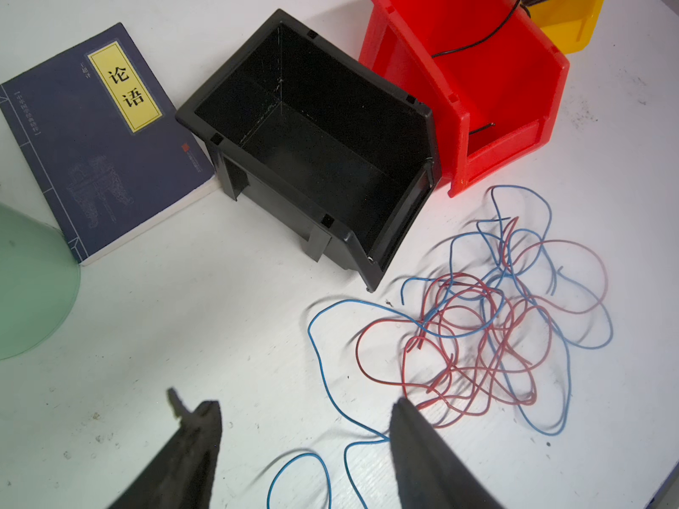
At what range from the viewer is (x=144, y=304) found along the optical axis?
0.212 m

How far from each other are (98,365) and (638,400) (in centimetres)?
44.9

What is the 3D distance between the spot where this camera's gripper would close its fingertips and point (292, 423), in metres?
0.143

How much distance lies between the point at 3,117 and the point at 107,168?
0.374ft

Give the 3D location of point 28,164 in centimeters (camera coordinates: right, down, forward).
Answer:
(-26.9, -7.3, 21.6)

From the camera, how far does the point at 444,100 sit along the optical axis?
0.225 meters

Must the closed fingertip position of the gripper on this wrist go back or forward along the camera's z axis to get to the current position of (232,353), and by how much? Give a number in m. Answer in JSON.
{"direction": "forward", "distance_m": 0.123}

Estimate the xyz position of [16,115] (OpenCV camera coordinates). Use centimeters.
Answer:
(-28.5, -11.6, 21.9)

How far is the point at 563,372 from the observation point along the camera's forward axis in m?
0.274

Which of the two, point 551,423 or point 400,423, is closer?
point 400,423

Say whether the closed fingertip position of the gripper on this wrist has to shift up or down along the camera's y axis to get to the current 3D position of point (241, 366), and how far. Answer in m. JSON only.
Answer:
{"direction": "down", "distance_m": 0.033}

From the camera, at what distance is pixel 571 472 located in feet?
0.833

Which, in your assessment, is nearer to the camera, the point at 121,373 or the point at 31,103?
the point at 121,373

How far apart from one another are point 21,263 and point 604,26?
0.654 meters

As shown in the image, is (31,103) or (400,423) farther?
(31,103)

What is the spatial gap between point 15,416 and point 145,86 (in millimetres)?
268

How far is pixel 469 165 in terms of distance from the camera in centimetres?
25.3

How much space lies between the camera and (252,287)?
234mm

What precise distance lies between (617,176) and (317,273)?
13.64 inches

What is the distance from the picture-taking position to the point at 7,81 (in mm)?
224

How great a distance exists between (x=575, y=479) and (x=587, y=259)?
0.593 ft

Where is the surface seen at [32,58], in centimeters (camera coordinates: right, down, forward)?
(-29.7, -17.8, 24.1)

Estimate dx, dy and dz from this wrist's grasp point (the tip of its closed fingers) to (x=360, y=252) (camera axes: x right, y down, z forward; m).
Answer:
(0.024, -0.051, 0.097)

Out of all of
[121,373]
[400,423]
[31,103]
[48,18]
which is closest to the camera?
[400,423]

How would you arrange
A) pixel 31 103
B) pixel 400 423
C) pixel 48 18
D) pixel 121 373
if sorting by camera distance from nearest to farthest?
pixel 400 423 < pixel 121 373 < pixel 31 103 < pixel 48 18

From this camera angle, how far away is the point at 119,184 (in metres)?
0.222

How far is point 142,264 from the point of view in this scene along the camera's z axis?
0.219 m
